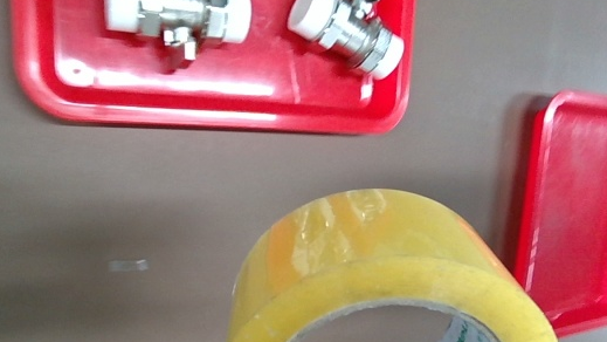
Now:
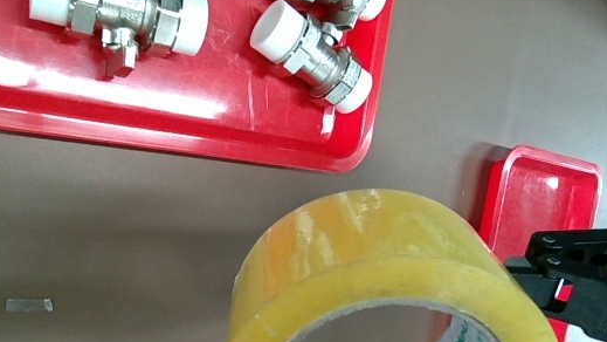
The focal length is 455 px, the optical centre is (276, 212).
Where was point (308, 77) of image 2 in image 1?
[343, 50]
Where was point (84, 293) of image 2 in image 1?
[169, 254]
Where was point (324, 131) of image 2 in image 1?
[363, 98]
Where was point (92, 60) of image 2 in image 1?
[158, 57]
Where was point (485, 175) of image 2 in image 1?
[529, 124]
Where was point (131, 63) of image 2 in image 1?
[191, 56]
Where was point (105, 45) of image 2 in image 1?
[168, 43]
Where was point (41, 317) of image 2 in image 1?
[137, 276]
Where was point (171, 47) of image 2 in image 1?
[221, 38]
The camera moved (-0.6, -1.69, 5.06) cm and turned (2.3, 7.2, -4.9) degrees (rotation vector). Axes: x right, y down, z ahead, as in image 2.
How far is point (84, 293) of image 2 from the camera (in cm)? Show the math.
Same point in image 1: (169, 254)
Lens distortion: small
Corrected for the turn = (169, 254) rotated by (-2.3, -7.2, 4.9) degrees = (102, 262)
Shift in y = 262 - 293 = -31 px
Pixels from centre = 262 - 212 = 50 px
Depth = (focal length * move down - pixels from centre * move ahead) / shift = (455 * (-1.69) - 50 * 5.06) / (-31) = (-768.95 - 253) / (-31) = -1021.95 / (-31) = 33.0 cm
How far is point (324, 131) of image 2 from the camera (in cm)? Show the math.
Same point in image 1: (363, 98)
Lens distortion: small
Corrected for the turn = (363, 98) rotated by (-2.3, -7.2, 4.9) degrees = (313, 124)
Shift in x = 313 - 324 = -11 px
Pixels from centre = 313 - 276 = 37 px
Depth = (focal length * move right - pixels from centre * move ahead) / shift = (455 * (-0.6) - 37 * 5.06) / (-11) = (-273 - 187.22) / (-11) = -460.22 / (-11) = 41.8 cm
